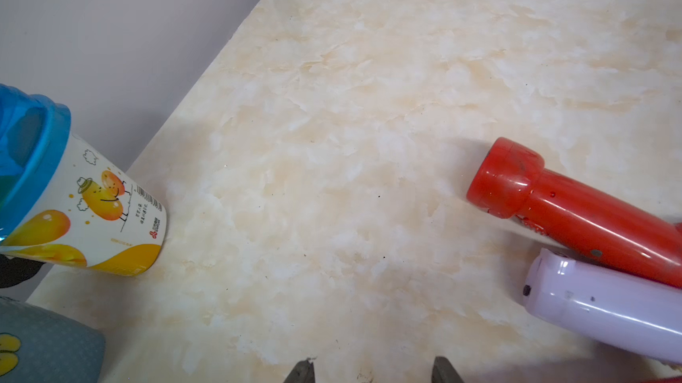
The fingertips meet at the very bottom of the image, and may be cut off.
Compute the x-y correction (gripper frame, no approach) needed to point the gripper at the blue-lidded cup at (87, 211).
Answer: left by 17.4cm; up by 2.1cm
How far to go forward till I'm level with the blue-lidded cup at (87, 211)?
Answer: 8.9cm
